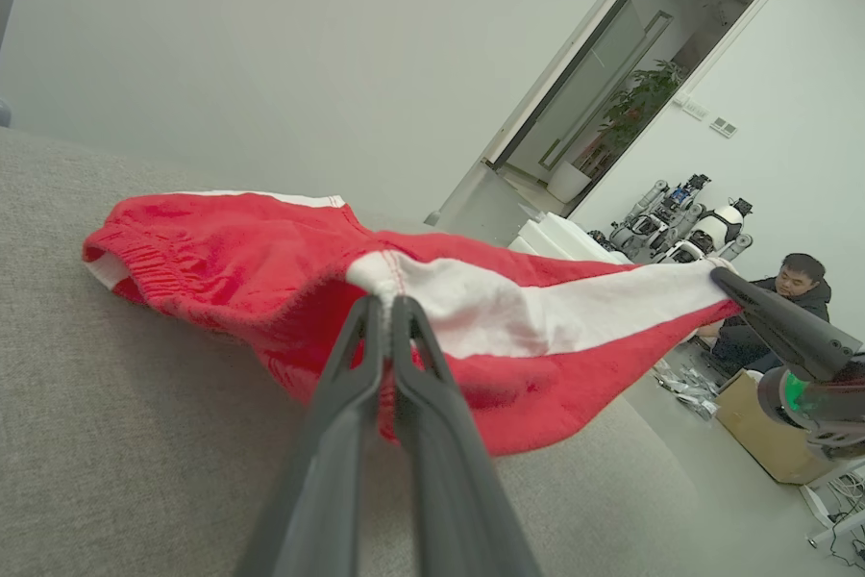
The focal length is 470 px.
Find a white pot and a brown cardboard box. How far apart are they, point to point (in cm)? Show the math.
White pot: at (570, 182), depth ≈ 445.9 cm
Brown cardboard box: at (776, 441), depth ≈ 210.4 cm
Difference across the image ≈ 171.0 cm
Depth difference = 445.9 − 210.4 = 235.5 cm
Total distance = √(difference across the image² + depth difference²) = √(171.0² + 235.5²) = 291.0 cm
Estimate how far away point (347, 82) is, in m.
0.791
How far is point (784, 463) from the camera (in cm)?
208.0
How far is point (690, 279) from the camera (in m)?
0.267
